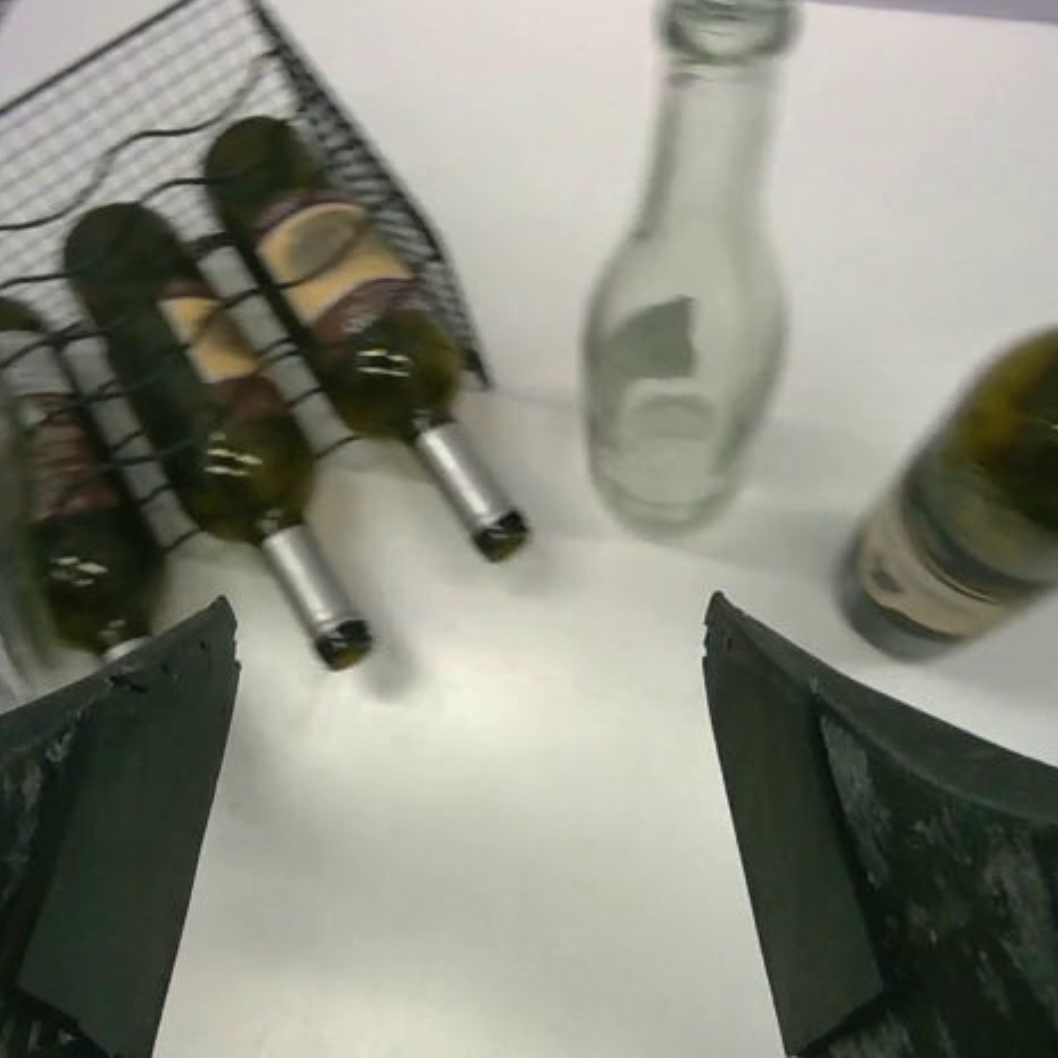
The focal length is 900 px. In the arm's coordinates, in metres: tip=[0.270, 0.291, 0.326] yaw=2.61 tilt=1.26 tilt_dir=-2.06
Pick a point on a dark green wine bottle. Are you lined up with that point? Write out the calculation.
Dark green wine bottle: pixel (96, 555)
Spot straight below the gripper: (578, 795)
Offset right in the image ≈ -0.221 m
Offset up in the image ≈ 0.108 m
Image right, in the arm's axes = (cos(yaw), sin(yaw)) = (cos(2.61), sin(2.61)) = (-0.862, 0.507)
Image up, in the arm's axes = (-sin(yaw), cos(yaw)) = (-0.507, -0.862)
Move = offset right * image right + offset up * image up = -0.221 * (-0.862, 0.507) + 0.108 * (-0.507, -0.862) = (0.136, -0.205) m
New position = tip + move = (0.270, 0.291) + (0.136, -0.205) = (0.406, 0.086) m
Distance to move = sqrt(0.136^2 + (-0.205)^2) = 0.246 m
Lined up (within 0.02 m)? 0.246 >= 0.02, so no
